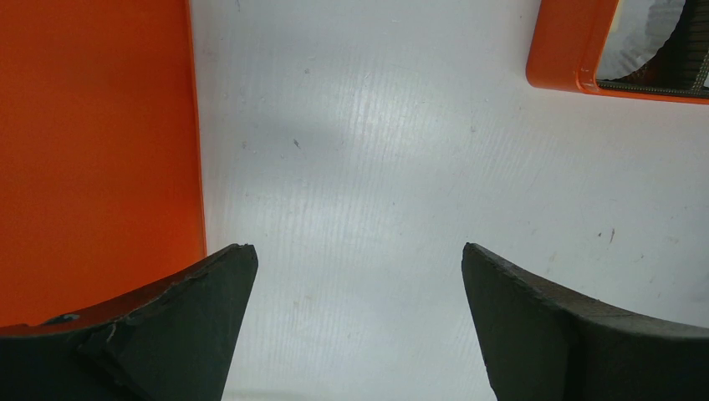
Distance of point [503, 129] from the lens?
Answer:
Close to 28 centimeters.
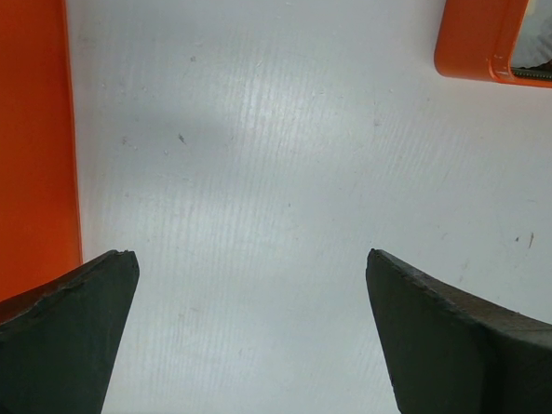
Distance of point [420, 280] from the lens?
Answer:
Close to 11 centimeters.
